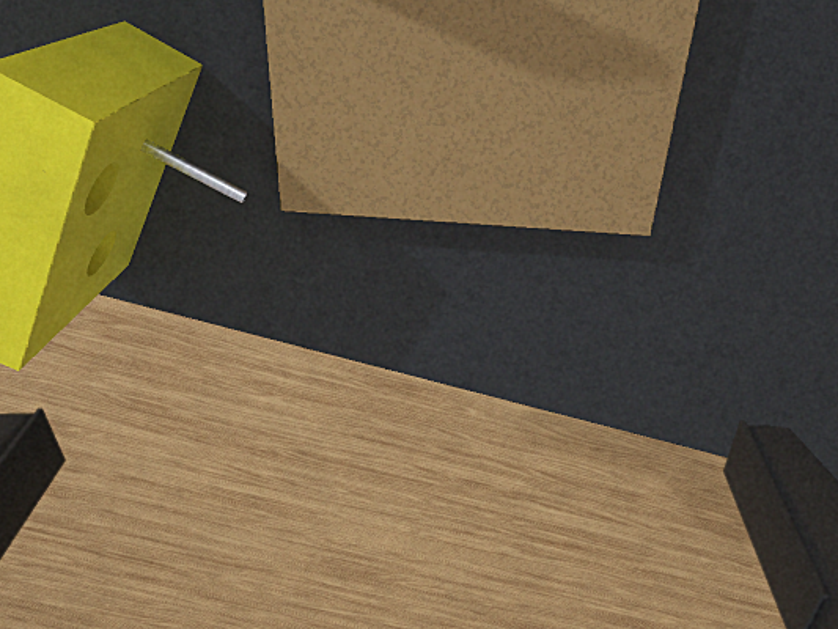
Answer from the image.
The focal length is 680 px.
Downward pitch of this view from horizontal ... 58°
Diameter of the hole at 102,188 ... 3.0 centimetres
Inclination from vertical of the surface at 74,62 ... 0°
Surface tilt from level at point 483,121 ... 0°
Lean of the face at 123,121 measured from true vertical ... 0°
